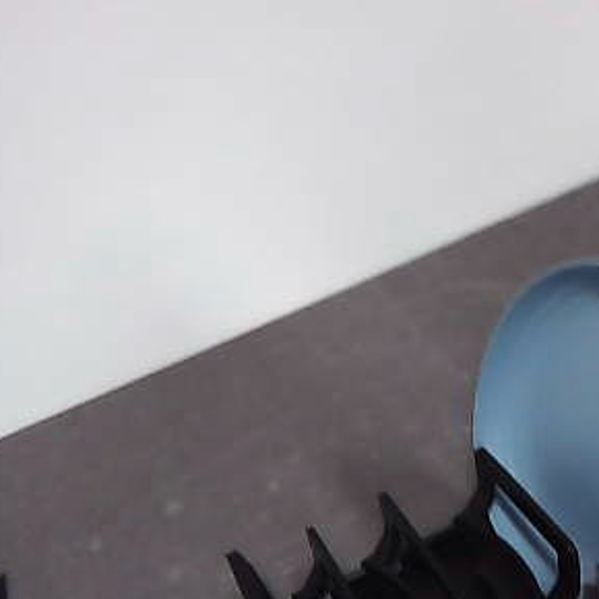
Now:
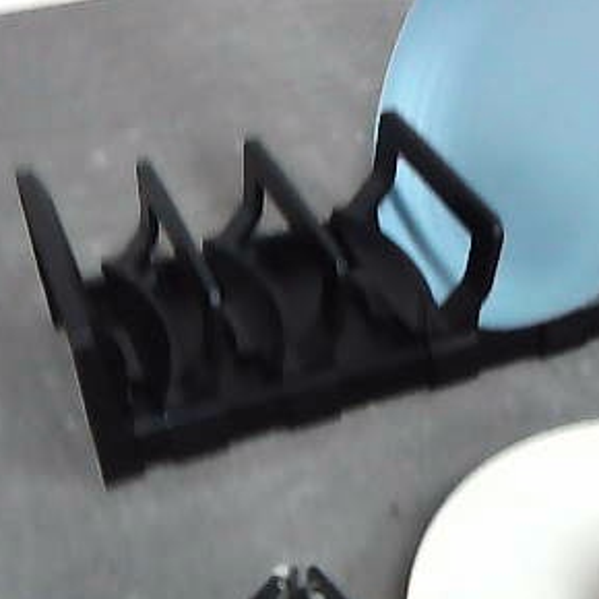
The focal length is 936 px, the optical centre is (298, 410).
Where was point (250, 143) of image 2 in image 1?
[382, 494]
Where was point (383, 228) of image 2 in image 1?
[494, 526]
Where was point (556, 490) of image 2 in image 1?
out of view
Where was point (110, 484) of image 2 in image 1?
out of view
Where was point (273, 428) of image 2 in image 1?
out of view
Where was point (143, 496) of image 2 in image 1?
out of view
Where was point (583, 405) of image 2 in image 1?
out of view
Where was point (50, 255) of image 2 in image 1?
out of view
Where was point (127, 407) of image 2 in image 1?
out of view
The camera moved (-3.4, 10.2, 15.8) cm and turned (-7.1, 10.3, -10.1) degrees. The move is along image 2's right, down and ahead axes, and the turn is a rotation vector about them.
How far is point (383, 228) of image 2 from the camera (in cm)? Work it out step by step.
Match in image 1: (494, 526)
Lens distortion: small
Without the rotation = (494, 526) rotated by (7.1, -10.3, 10.1) degrees = (310, 426)
Disparity in y = 426 - 228 = 198 px
Pixels from centre = 426 - 410 = 16 px
Depth = (focal length · move down - pixels from centre · move ahead) / disparity = (936 · 10.2 - 16 · 15.8) / 198 = (9547.2 - 252.8) / 198 = 9294.4 / 198 = 46.9 cm
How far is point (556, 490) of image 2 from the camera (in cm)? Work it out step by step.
Match in image 1: out of view, so can't triangulate
Estimated depth ≈ 35.9 cm
